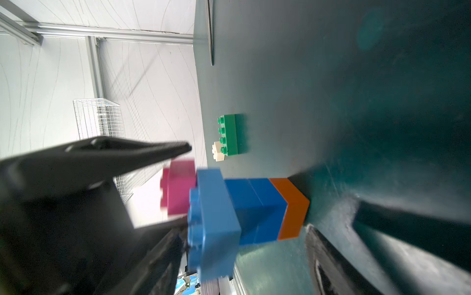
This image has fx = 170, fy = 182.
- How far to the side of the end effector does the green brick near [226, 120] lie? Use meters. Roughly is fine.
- Left by 0.02 meters
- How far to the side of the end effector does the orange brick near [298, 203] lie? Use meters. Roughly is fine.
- Right by 0.04 meters
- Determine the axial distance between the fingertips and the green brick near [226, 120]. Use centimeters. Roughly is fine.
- 20 centimeters
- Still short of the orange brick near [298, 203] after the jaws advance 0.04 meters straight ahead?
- No
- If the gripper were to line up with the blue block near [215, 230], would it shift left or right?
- Left
